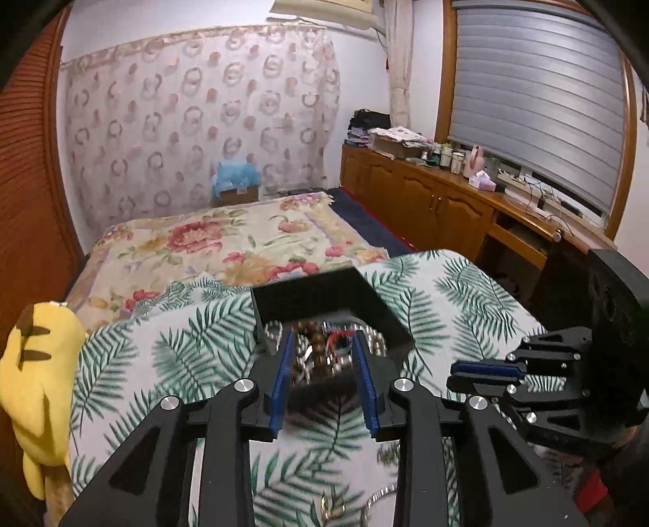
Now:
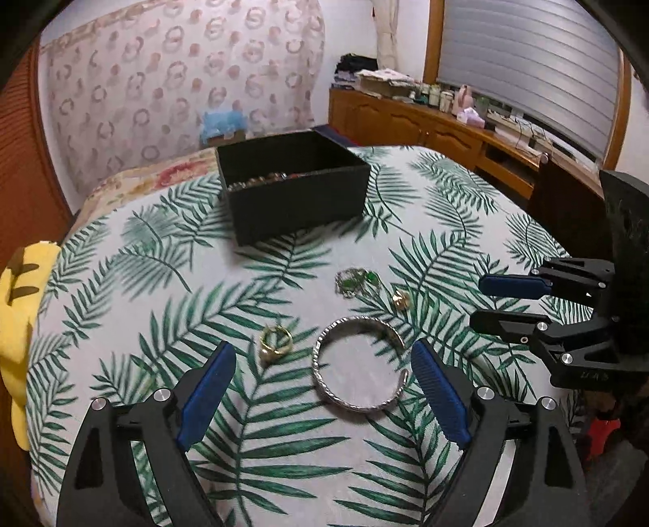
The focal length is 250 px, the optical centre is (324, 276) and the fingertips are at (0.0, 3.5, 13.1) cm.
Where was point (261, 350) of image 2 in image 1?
[321, 512]
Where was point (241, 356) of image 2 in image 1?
[306, 516]
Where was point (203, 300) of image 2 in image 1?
[264, 469]
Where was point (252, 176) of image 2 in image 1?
[289, 318]
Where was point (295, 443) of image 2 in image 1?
out of view
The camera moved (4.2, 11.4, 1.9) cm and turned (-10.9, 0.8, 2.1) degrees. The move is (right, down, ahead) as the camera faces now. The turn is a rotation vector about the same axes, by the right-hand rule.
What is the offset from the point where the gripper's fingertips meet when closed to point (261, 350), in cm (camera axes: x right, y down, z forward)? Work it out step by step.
Match in image 1: (321, 512)
Lens distortion: too large to triangulate
Depth by eye ≈ 14.7 cm
Right of the camera ≈ -3.9 cm
Down from the camera ≈ 4.6 cm
Offset = (right, down, depth) - fingertips = (-3.9, 4.6, 14.7) - (0.0, 3.5, 13.1) = (-3.9, 1.1, 1.6) cm
If I closed now, would that point be between the fingertips? maybe
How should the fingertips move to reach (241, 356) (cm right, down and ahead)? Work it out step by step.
Match in image 1: (306, 516)
Lens distortion: too large to triangulate
Depth by eye ≈ 14.4 cm
Right of the camera ≈ -5.1 cm
Down from the camera ≈ 5.0 cm
Offset = (right, down, depth) - fingertips = (-5.1, 5.0, 14.4) - (0.0, 3.5, 13.1) = (-5.1, 1.5, 1.3) cm
If I closed now, would that point be between the fingertips? no
